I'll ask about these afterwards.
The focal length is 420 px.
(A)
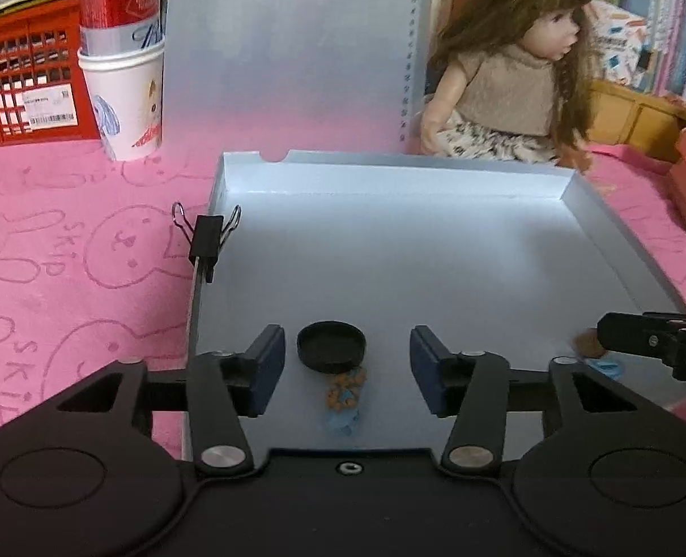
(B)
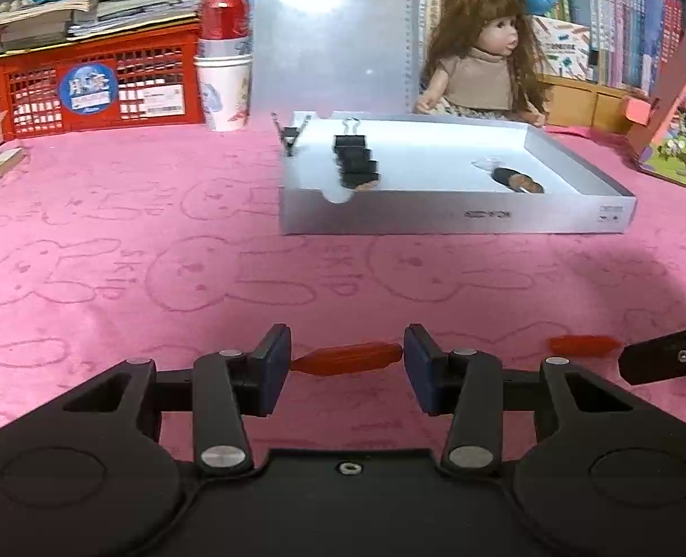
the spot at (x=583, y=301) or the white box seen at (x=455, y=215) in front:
The spot at (x=583, y=301).
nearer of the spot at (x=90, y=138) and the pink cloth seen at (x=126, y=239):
The pink cloth seen at (x=126, y=239).
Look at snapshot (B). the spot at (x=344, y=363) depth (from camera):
167 millimeters.
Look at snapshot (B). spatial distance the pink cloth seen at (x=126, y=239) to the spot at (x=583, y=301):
313 millimeters.
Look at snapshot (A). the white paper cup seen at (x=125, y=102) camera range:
277 millimeters.
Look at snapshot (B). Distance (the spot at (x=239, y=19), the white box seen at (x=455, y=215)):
357 millimeters.
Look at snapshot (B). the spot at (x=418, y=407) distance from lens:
177 millimeters.
